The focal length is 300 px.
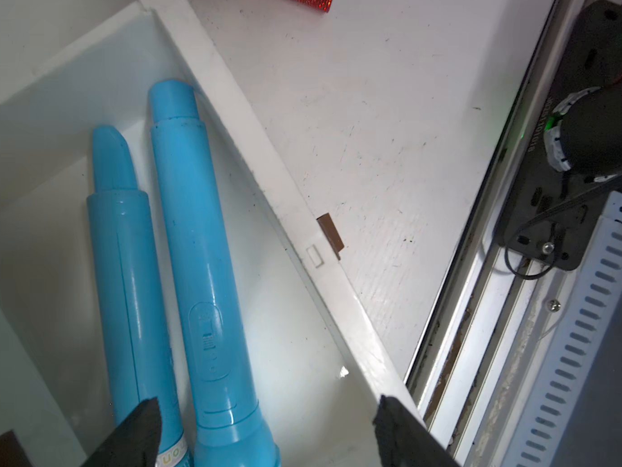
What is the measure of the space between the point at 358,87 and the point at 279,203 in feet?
0.63

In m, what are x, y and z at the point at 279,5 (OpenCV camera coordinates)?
(-0.029, -0.185, 0.268)

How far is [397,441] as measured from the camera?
85 mm

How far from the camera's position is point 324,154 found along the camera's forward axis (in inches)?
10.85

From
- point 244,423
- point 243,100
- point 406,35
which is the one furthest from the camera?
point 406,35

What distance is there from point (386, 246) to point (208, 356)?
185 mm

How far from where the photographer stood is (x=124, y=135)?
0.19m

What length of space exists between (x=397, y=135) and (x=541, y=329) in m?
0.21

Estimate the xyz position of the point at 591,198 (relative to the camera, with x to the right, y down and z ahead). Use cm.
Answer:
(21.4, -2.5, 26.9)

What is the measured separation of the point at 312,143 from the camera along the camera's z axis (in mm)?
274

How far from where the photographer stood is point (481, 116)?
291 mm

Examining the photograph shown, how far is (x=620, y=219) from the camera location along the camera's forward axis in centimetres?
30.5

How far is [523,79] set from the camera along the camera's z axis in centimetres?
29.6

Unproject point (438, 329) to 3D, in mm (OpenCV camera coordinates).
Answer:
(113, 82, 292)

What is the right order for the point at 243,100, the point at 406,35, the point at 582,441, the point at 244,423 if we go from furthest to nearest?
the point at 582,441 > the point at 406,35 > the point at 244,423 > the point at 243,100

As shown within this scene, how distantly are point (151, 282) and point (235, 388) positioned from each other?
0.248 ft

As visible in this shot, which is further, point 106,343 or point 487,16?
point 487,16

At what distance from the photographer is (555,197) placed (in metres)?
0.29

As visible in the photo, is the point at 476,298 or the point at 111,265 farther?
the point at 476,298

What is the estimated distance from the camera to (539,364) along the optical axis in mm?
299

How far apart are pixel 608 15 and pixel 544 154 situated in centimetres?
11.9

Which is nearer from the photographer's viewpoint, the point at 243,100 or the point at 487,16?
the point at 243,100

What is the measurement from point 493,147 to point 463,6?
116mm
